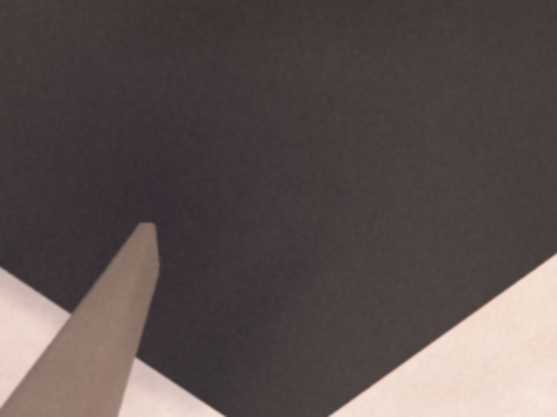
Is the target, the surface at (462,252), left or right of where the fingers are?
right

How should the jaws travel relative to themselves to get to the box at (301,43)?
1.3 centimetres to the left, 1.6 centimetres up, 8.0 centimetres forward

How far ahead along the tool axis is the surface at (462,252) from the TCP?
8.4 centimetres

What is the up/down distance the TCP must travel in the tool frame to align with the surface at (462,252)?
6.1 centimetres down

